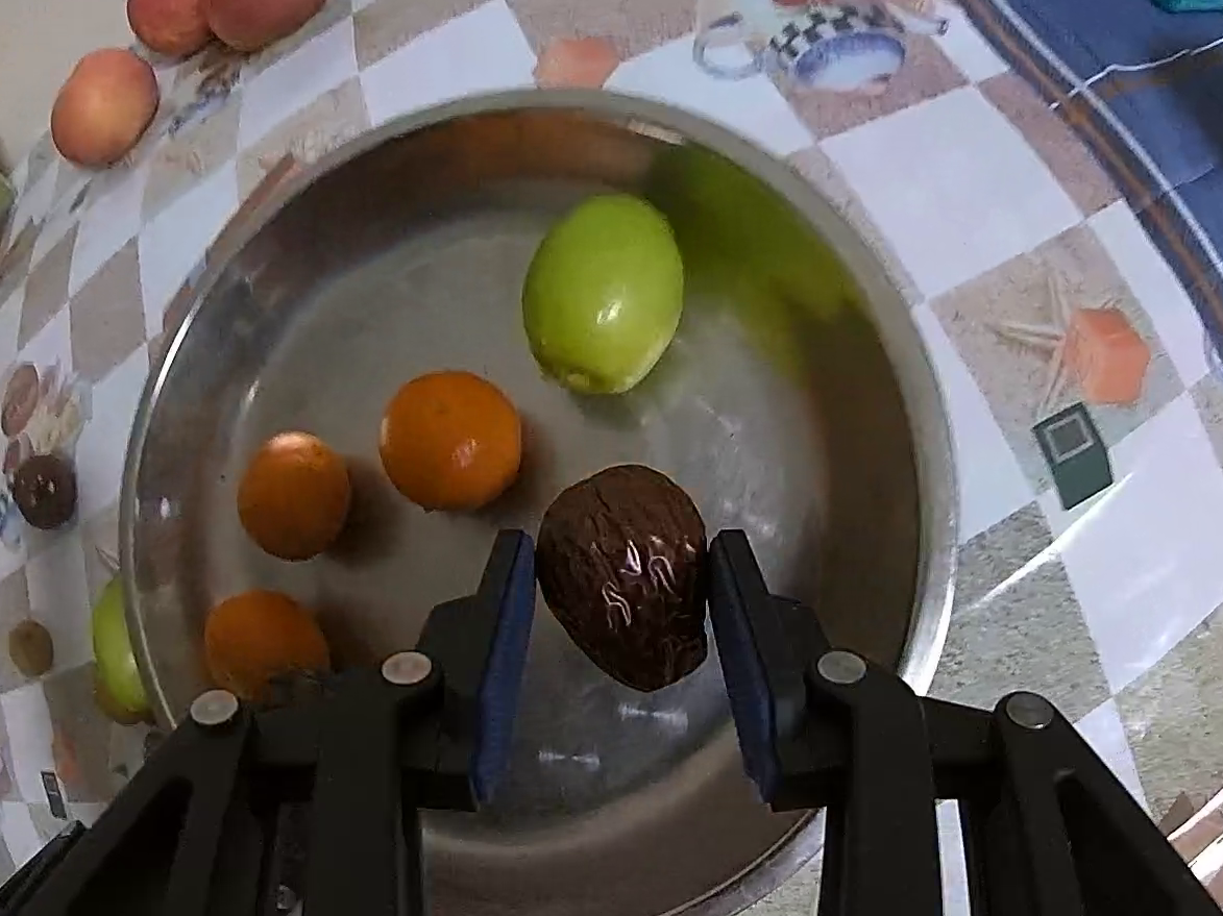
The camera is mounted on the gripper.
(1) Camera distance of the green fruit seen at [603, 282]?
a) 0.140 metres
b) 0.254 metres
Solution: a
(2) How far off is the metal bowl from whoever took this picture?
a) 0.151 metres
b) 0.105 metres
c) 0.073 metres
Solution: a
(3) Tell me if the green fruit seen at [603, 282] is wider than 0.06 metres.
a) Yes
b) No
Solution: b
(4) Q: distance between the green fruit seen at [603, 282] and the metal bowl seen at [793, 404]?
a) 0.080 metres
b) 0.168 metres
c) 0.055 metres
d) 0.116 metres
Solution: c
